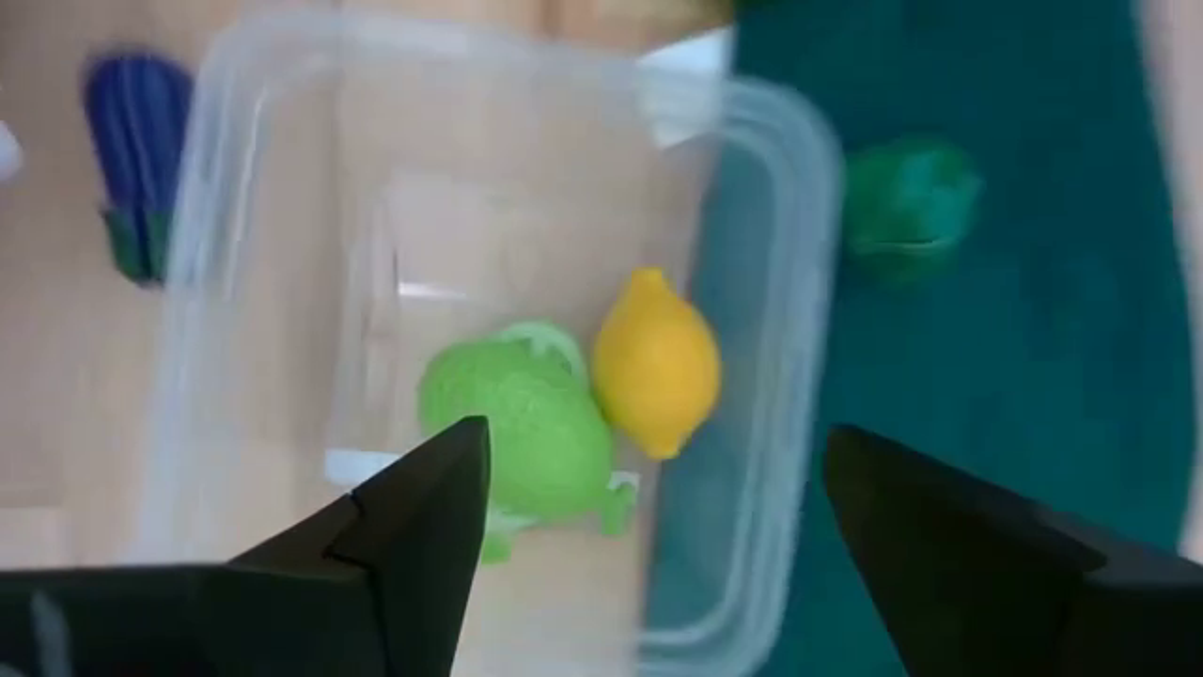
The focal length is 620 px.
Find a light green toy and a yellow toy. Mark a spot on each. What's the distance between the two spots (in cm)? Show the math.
Light green toy: pixel (517, 442), depth ≈ 18.2 cm
Yellow toy: pixel (656, 363), depth ≈ 19.5 cm
Gap across the image ≈ 4.8 cm
Depth gap = 19.5 - 18.2 = 1.3 cm
Total distance = √(gap across the image² + depth gap²) = √(4.8² + 1.3²) = 5.0 cm
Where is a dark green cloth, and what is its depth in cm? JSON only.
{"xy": [978, 377], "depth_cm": 24.5}
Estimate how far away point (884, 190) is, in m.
0.206
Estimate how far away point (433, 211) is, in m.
0.226
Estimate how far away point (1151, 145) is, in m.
0.225
